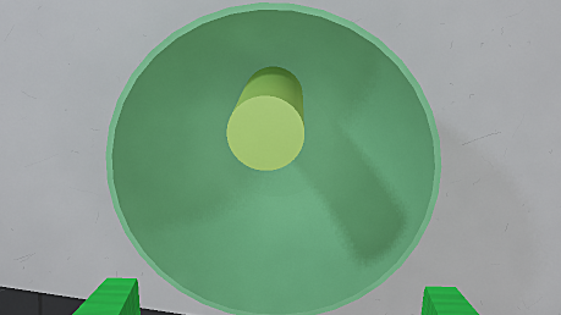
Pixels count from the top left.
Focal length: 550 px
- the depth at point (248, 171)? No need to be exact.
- 0.31 m
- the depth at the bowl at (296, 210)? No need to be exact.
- 0.32 m
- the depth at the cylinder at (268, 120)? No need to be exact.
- 0.22 m
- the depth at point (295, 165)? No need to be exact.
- 0.31 m
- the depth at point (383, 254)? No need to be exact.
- 0.28 m
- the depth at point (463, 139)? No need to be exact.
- 0.31 m
